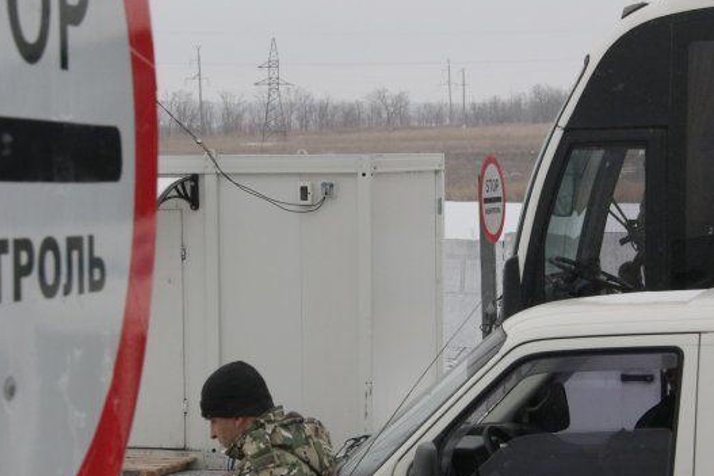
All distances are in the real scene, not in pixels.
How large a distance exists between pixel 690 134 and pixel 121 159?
8.40 meters

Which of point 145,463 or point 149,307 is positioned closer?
point 149,307

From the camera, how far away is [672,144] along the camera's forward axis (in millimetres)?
9596

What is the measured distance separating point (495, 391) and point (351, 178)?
7223mm

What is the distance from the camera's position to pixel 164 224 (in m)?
13.3

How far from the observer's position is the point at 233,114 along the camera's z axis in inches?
2394

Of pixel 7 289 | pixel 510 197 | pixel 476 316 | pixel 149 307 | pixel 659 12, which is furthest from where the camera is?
pixel 510 197

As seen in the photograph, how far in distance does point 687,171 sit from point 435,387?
382cm

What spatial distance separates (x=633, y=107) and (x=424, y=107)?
2398 inches

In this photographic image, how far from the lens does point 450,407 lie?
19.0 feet

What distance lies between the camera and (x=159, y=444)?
13.4m

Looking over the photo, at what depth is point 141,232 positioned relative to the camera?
1561mm

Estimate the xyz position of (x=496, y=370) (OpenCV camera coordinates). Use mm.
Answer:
(537, 512, 5770)

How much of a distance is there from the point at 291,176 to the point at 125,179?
1142 centimetres

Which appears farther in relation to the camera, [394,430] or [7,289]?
[394,430]

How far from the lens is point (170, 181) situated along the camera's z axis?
532 inches

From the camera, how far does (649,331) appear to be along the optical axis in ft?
18.4

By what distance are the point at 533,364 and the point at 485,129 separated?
6037 centimetres

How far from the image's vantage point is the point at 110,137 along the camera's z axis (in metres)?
1.50

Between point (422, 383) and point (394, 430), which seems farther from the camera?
point (422, 383)

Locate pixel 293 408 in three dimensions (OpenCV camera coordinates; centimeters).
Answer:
(-54, 145, 1273)

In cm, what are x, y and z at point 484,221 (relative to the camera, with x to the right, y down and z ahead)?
(123, -16, 1452)

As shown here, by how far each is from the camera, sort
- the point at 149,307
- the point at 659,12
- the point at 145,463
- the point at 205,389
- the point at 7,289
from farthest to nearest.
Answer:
the point at 145,463, the point at 659,12, the point at 205,389, the point at 149,307, the point at 7,289
